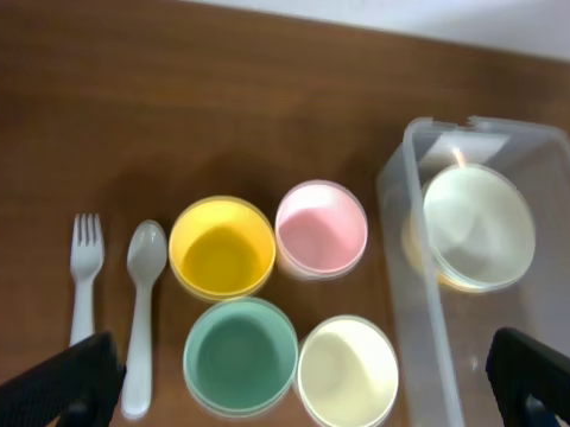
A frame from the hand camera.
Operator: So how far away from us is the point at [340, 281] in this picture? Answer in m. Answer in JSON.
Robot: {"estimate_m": 0.384}
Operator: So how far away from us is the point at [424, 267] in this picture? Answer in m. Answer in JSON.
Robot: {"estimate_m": 0.298}
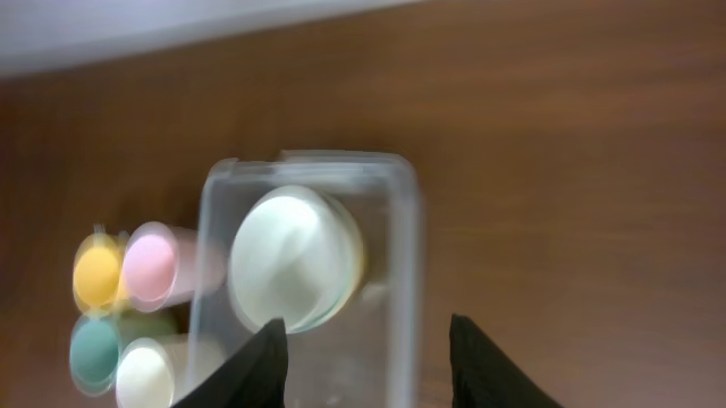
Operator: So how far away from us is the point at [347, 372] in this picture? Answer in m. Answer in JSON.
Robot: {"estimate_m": 0.347}
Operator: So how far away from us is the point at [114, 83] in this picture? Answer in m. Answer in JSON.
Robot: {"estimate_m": 0.531}
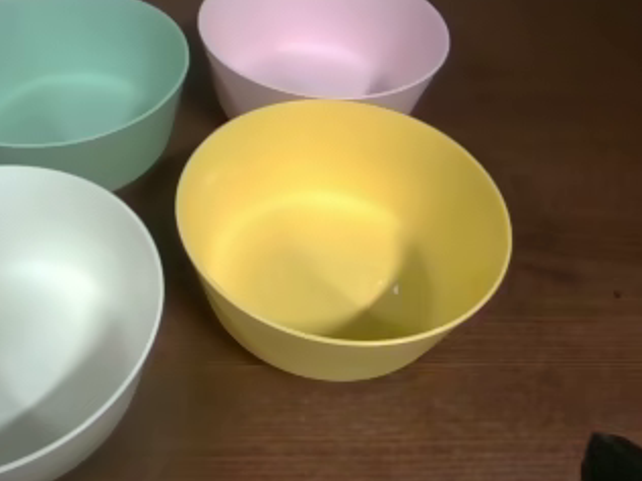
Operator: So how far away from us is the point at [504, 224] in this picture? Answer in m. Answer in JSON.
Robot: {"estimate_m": 0.243}
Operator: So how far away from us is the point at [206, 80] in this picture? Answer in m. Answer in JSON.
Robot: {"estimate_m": 0.358}
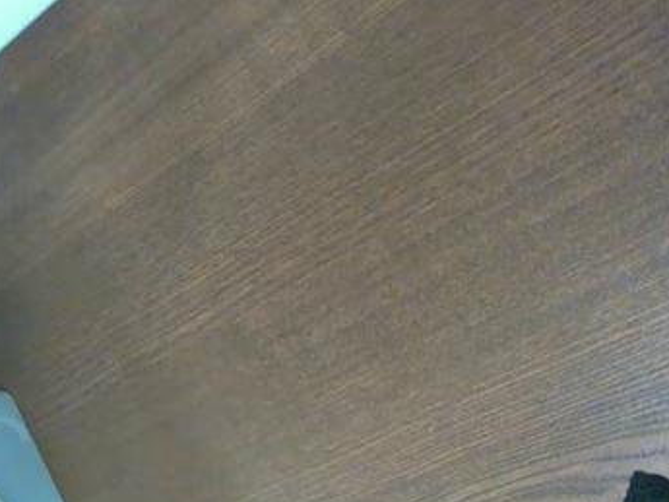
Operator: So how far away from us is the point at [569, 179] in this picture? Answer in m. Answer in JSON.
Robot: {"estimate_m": 0.326}
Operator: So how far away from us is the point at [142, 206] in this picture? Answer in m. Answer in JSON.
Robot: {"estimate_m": 0.400}
